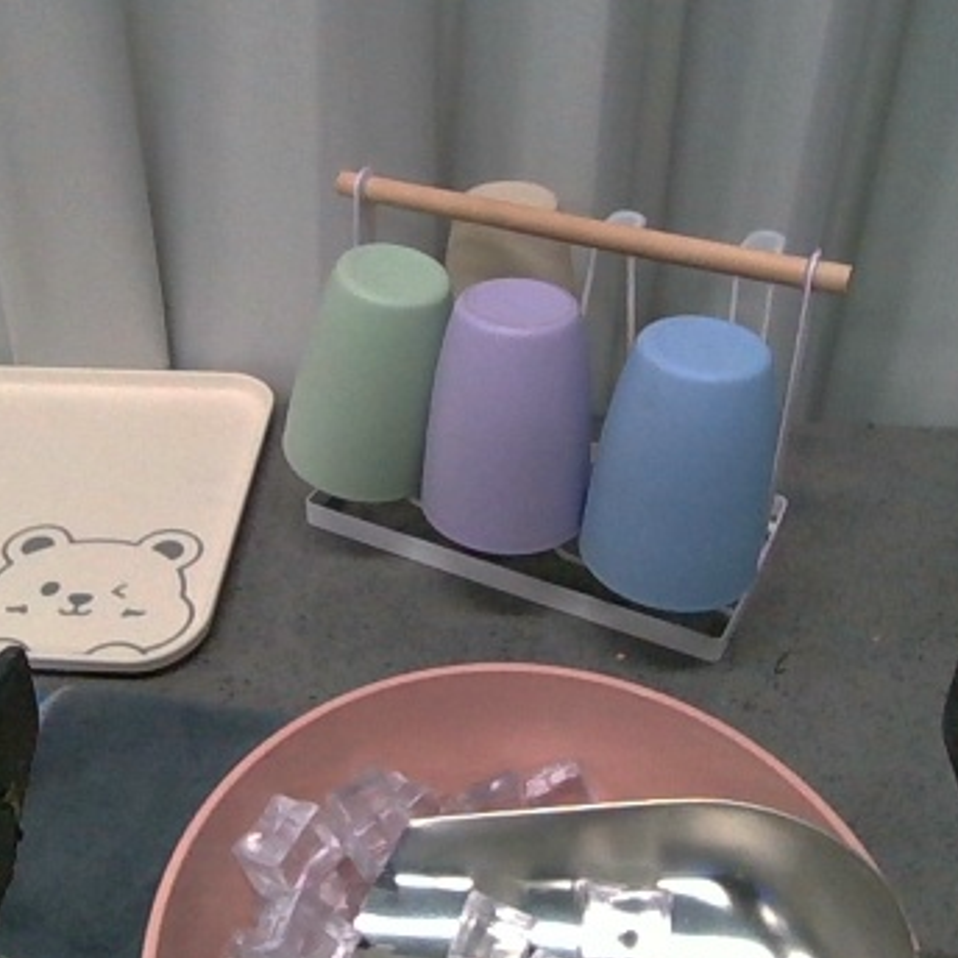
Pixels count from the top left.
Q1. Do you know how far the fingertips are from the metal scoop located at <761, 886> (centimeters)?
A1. 23.8 centimeters

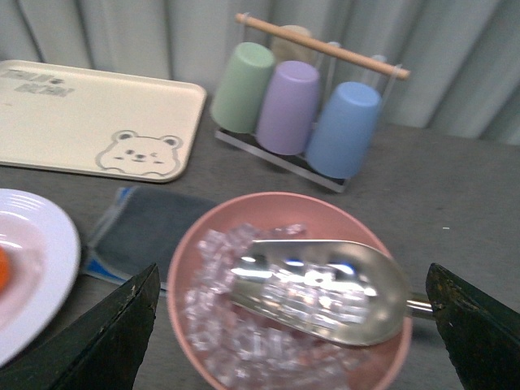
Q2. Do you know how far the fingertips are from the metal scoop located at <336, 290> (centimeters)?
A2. 19.7 centimeters

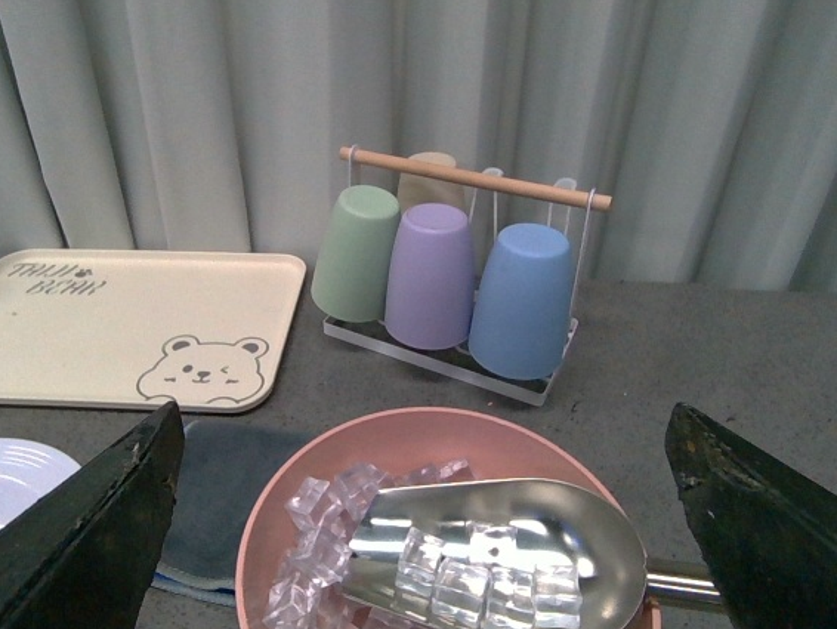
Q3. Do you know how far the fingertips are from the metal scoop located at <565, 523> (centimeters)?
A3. 23.8 centimeters

